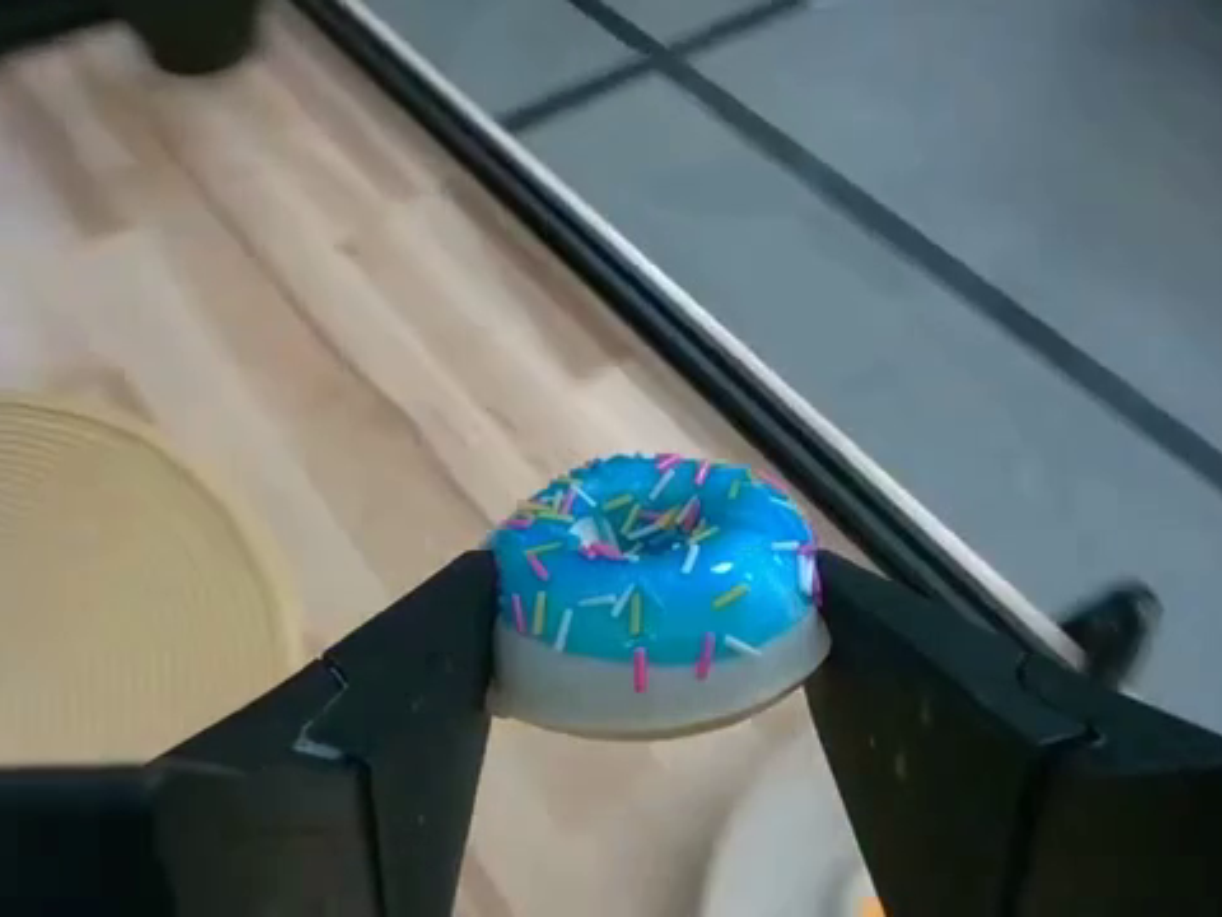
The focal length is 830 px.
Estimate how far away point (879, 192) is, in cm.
178.2
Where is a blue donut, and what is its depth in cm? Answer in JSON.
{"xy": [658, 592], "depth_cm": 8.7}
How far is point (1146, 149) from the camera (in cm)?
189.8
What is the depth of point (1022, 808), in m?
0.065
